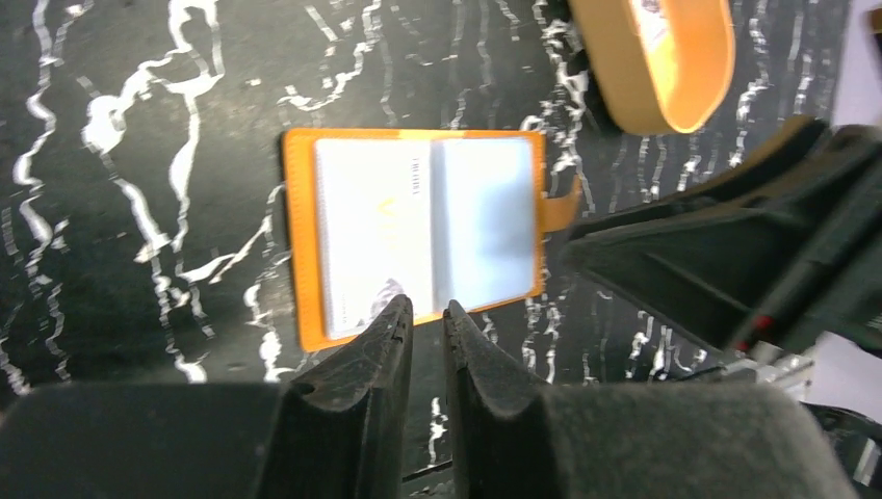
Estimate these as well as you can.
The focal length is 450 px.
Quick one: left or right to back the gripper off from the pale VIP credit card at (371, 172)? -> Right.
Would the card holder at (423, 215) be too far away for the gripper fingertips to reach if they can move at most 5 centimetres in a straight line? -> Yes.
Along the gripper's pointing axis, does a displacement of 4 centimetres leave the fingertips short of the plane level with the pale VIP credit card? -> Yes.
